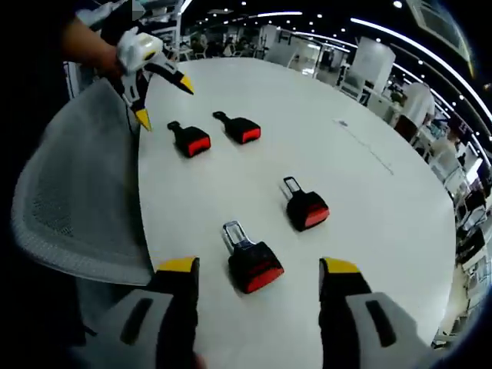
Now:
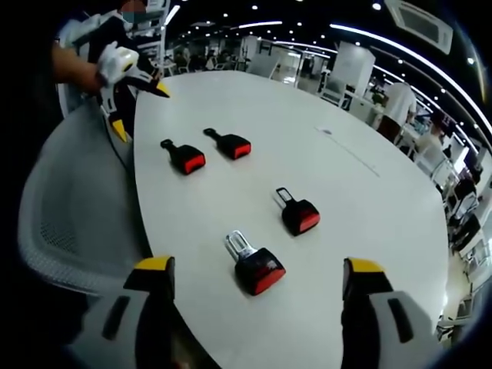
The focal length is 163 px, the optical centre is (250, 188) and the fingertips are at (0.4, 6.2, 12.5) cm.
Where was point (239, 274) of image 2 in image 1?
[232, 268]
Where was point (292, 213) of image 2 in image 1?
[298, 205]
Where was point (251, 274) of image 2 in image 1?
[245, 270]
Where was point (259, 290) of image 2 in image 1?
[252, 288]
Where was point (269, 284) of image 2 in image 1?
[264, 283]
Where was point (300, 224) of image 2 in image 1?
[306, 219]
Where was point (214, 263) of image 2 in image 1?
[209, 255]
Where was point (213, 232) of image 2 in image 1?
[211, 221]
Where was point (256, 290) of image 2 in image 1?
[249, 288]
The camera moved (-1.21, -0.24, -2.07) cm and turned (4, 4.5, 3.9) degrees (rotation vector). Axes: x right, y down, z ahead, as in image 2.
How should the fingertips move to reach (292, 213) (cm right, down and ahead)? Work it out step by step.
In image 1: (298, 205)
Lens distortion: small
Corrected for the turn = (298, 205) rotated by (-4, -4.5, -3.9) degrees = (286, 213)
Disparity in x = 286 − 292 = -6 px, too small to triangulate
Depth by eye ≈ 23.7 cm
Right of the camera ≈ 6.3 cm
Down from the camera ≈ 3.7 cm
From the fingertips = (right, down, depth) − fingertips = (6.3, 3.7, 23.7) − (0.4, 6.2, 12.5) = (5.9, -2.5, 11.2) cm
If I closed now, would that point be between the fingertips? no
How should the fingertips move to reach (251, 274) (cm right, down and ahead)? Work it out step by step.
In image 1: (245, 270)
Lens distortion: small
Corrected for the turn = (245, 270) rotated by (-4, -4.5, -3.9) degrees = (238, 286)
Disparity in x = 238 − 251 = -13 px
Pixels from centre = 238 − 250 = -12 px
Depth = (focal length × move right − pixels from centre × move ahead) ÷ disparity = (163 × (-1.21) − (-12) × (-2.07)) ÷ (-13) = (-197.23 − 24.84) ÷ (-13) = -222.07 ÷ (-13) = 17.1 cm
Right of the camera ≈ 0.1 cm
Down from the camera ≈ 9.9 cm
From the fingertips = (right, down, depth) − fingertips = (0.1, 9.9, 17.1) − (0.4, 6.2, 12.5) = (-0.3, 3.7, 4.6) cm
If I closed now, would that point be between the fingertips? no
